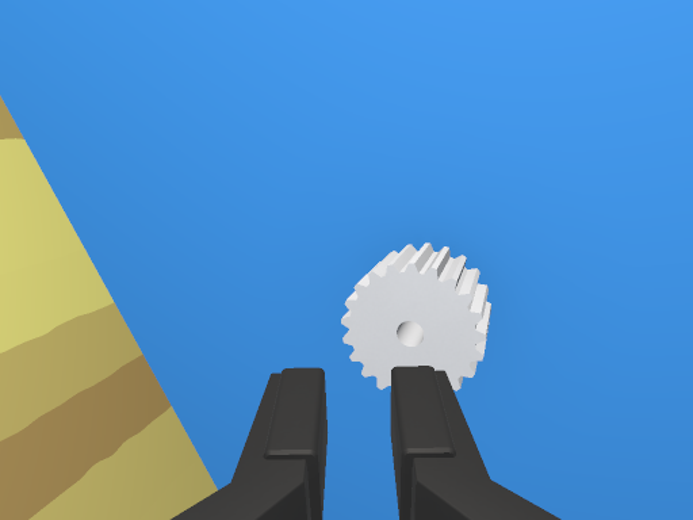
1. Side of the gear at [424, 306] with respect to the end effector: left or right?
Should be right.
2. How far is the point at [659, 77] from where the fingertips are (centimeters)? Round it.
My estimate: 10 cm.
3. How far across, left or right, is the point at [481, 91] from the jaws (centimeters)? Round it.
Close to 3 cm to the right.
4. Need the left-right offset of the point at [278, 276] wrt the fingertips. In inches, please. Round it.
That's 1 in to the left.
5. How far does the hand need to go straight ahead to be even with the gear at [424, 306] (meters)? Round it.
0.03 m more.
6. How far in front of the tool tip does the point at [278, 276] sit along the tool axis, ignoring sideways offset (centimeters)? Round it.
Roughly 7 cm.
